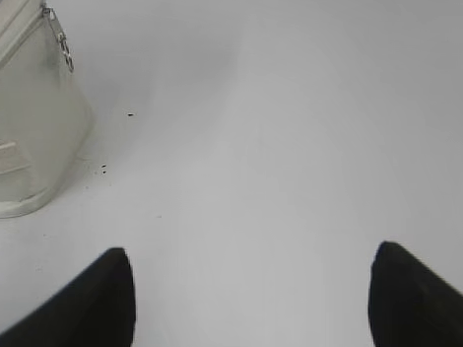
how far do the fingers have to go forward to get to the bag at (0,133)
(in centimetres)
Around 21.0 centimeters
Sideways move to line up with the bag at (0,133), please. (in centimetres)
Left: 16.2 centimeters
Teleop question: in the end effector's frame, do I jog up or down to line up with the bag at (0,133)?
Down
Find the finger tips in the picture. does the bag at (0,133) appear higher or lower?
Higher
